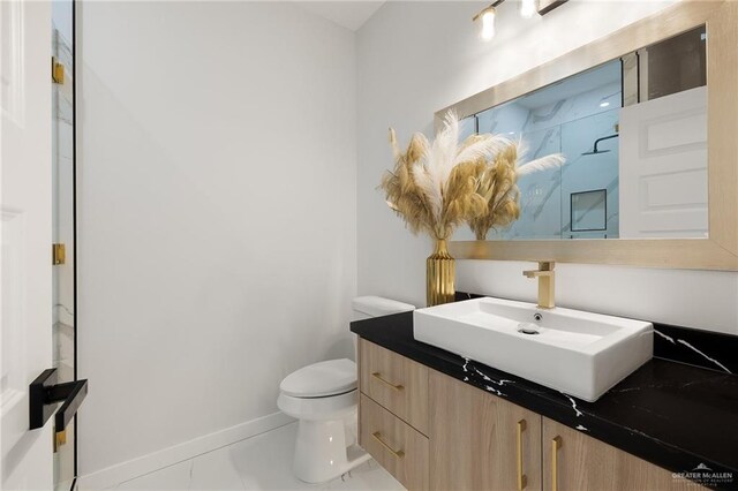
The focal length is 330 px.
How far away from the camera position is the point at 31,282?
0.52 m

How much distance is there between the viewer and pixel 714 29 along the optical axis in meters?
0.87

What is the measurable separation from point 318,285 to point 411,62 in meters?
1.40

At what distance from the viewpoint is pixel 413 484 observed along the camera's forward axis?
1.02 m

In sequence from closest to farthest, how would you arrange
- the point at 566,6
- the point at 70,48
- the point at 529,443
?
the point at 529,443
the point at 566,6
the point at 70,48

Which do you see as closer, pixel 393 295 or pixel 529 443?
pixel 529 443

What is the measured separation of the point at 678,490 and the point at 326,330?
1799 mm

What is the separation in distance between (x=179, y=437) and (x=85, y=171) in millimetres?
1341

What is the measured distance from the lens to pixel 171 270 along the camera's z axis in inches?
65.2

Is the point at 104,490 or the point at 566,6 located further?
the point at 104,490

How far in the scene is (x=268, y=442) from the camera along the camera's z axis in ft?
6.05

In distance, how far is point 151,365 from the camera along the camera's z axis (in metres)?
1.61

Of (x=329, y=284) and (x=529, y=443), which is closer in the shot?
(x=529, y=443)

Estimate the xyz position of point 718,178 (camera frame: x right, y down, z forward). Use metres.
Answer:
(0.91, -0.17, 0.86)

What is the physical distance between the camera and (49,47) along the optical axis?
22.1 inches

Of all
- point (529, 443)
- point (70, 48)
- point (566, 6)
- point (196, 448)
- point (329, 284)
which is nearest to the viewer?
point (529, 443)

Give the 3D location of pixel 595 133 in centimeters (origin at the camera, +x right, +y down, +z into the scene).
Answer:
(74, -37, 109)

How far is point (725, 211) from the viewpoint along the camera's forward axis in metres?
0.85

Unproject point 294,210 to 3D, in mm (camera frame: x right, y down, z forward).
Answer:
(-452, -214, 2020)

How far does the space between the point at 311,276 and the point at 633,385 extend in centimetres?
165

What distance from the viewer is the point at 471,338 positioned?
2.96 ft

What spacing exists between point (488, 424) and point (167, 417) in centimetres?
160

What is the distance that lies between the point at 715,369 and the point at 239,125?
2115mm
